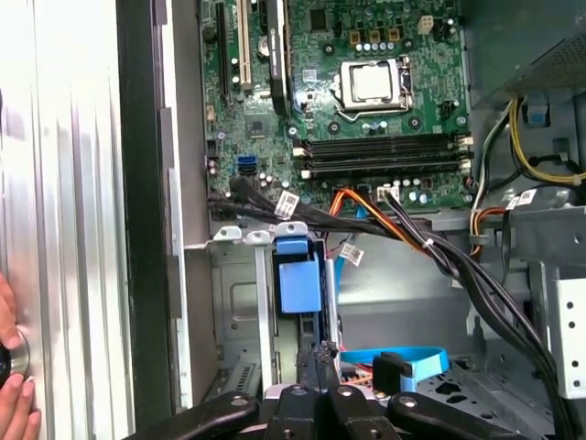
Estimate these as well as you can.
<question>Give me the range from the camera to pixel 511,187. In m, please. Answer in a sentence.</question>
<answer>In camera coordinates, pixel 511,187 has a depth of 0.340 metres.</answer>
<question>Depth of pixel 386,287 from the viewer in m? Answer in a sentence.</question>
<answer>The image puts pixel 386,287 at a depth of 0.347 metres.</answer>
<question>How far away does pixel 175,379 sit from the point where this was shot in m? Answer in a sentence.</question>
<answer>As far as I can tell, pixel 175,379 is 0.178 metres from the camera.</answer>
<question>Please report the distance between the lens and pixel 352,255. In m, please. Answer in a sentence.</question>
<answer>From the viewpoint of this photo, pixel 352,255 is 0.296 metres away.</answer>
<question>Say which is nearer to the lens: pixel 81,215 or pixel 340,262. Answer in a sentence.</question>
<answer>Out of pixel 81,215 and pixel 340,262, closest to the camera is pixel 340,262.</answer>
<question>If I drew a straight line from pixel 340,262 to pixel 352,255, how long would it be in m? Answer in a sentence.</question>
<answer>Pixel 340,262 and pixel 352,255 are 0.012 metres apart.</answer>
